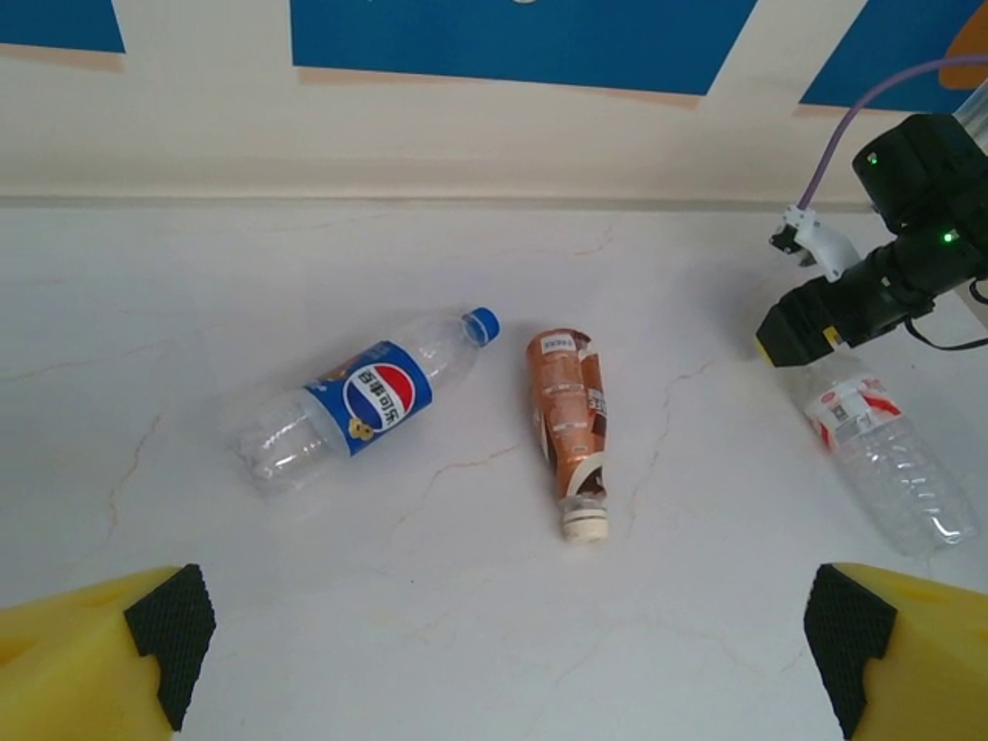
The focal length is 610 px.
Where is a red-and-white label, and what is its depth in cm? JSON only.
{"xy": [856, 408], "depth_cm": 52.4}
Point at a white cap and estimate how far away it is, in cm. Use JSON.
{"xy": [584, 525], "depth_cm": 43.6}
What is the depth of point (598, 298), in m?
0.61
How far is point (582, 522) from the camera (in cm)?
43.7
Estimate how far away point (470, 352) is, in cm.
50.5
